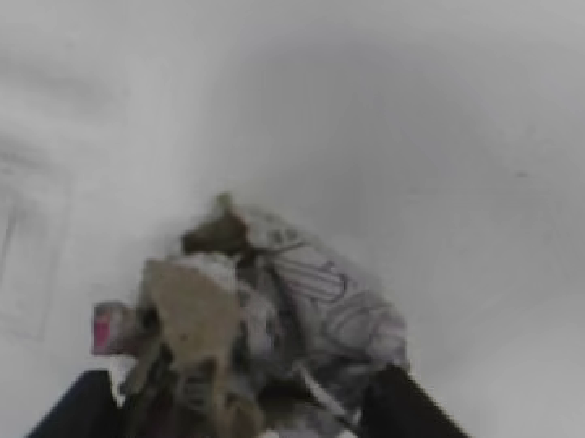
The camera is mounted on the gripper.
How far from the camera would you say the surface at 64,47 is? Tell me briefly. Seen from the camera, the surface at 64,47 lies at a depth of 10.9 centimeters.
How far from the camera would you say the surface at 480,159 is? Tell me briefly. Seen from the camera, the surface at 480,159 lies at a depth of 11.7 centimeters.
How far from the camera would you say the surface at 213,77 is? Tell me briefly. Seen from the camera, the surface at 213,77 lies at a depth of 11.1 centimeters.
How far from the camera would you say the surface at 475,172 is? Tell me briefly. Seen from the camera, the surface at 475,172 lies at a depth of 11.8 centimeters.
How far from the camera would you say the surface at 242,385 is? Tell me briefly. Seen from the camera, the surface at 242,385 lies at a depth of 10.4 centimeters.
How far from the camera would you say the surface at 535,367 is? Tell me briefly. Seen from the camera, the surface at 535,367 lies at a depth of 13.1 centimeters.
